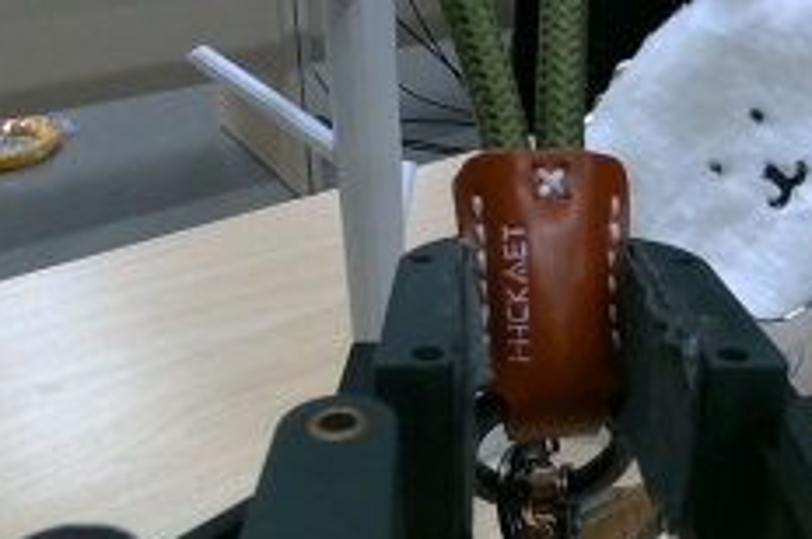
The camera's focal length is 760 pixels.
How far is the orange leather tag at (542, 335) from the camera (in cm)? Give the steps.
Physical size ≈ 3.6 cm
Endpoints: (542, 152), (542, 435)
Size in pixels = 435 − 152 = 283 px
Distance = focal length × physical size / size in pixels = 760 × 3.6 / 283 = 9.7 cm
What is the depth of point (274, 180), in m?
1.93
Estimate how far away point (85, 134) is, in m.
2.12
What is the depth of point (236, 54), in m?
1.60
